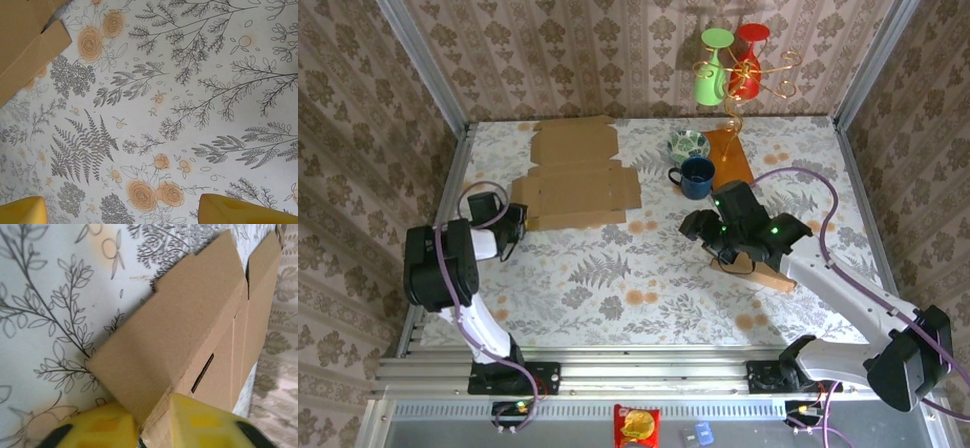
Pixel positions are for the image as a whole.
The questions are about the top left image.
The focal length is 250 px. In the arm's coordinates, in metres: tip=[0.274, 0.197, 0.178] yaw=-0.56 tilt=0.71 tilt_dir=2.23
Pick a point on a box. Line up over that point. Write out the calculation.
Box: pixel (9, 10)
Where the gripper would land: (238, 120)
Error right in the picture ≈ -0.322 m
Error up in the picture ≈ 0.128 m
Picture right, in the arm's axes = (cos(yaw), sin(yaw)) = (cos(-0.56), sin(-0.56)) = (0.847, -0.531)
Picture up, in the arm's axes = (-sin(yaw), cos(yaw)) = (0.531, 0.847)
Move = error right × picture right + error up × picture up = -0.322 × (0.847, -0.531) + 0.128 × (0.531, 0.847) = (-0.205, 0.279) m
Target = tip + move = (0.274, 0.197) + (-0.205, 0.279) = (0.069, 0.476) m
Distance to move = √((-0.205)² + 0.279²) = 0.346 m
Lined up before moving (within 0.02 m)? 0.346 ≥ 0.02, so no
